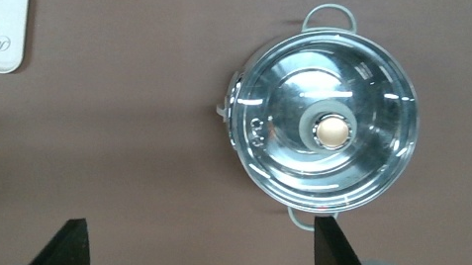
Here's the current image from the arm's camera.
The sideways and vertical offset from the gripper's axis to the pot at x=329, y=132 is 5.2 inches to the right and 1.2 inches down.
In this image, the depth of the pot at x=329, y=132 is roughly 17.6 inches.
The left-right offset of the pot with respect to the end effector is 5.2 inches to the right.
